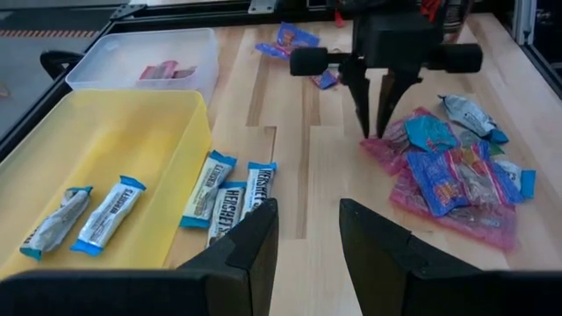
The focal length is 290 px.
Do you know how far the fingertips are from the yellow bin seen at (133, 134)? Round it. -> Approx. 14 in
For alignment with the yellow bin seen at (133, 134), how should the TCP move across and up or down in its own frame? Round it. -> 9 in to the left and 2 in down
